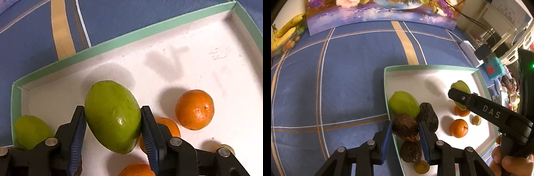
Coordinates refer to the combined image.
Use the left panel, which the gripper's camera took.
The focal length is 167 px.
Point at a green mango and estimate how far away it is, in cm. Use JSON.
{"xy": [112, 116], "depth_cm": 9.6}
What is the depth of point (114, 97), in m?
0.103
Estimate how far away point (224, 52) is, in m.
0.150
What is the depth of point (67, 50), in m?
0.206
